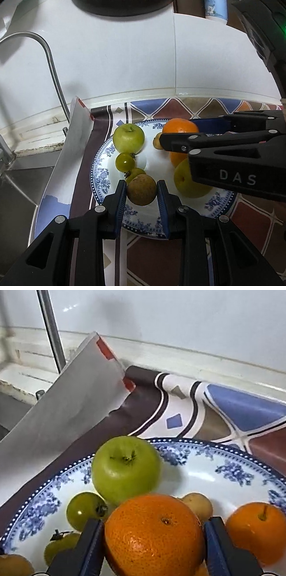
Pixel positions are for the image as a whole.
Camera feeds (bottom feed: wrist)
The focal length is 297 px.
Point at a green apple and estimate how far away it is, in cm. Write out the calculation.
Pixel: (126, 469)
Edges: (92, 481), (158, 454)
Span in pixels = √((158 − 92)² + (481 − 454)²) = 71 px
Real span ≈ 4.8 cm
Distance from the camera = focal length × real span ÷ span in pixels = 297 × 4.8 ÷ 71 = 20.1 cm
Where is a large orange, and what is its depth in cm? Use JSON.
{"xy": [153, 540], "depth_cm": 10.4}
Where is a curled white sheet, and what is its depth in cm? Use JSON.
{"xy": [64, 422], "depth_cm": 26.0}
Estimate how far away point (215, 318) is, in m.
0.24
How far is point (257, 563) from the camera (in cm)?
8.8
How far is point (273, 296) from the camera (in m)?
0.20
